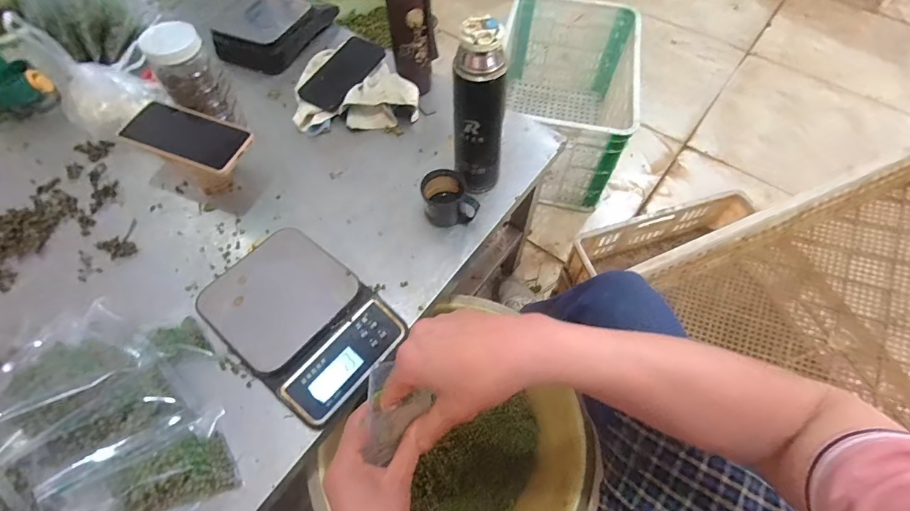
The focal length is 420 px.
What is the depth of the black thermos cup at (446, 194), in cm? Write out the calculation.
Endpoints: (424, 203), (480, 204)
Actual size ~ 7.9 cm
Apparent size = sqrt((480 - 424)**2 + (204 - 203)**2) = 56 px
Distance = focal length * actual size / apparent size = 420 * 7.9 / 56 = 59.2 cm
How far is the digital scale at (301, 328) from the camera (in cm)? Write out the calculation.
Endpoints: (235, 262), (363, 381)
Actual size ~ 20.7 cm
Apparent size = sqrt((363 - 235)**2 + (381 - 262)**2) = 175 px
Distance = focal length * actual size / apparent size = 420 * 20.7 / 175 = 49.7 cm
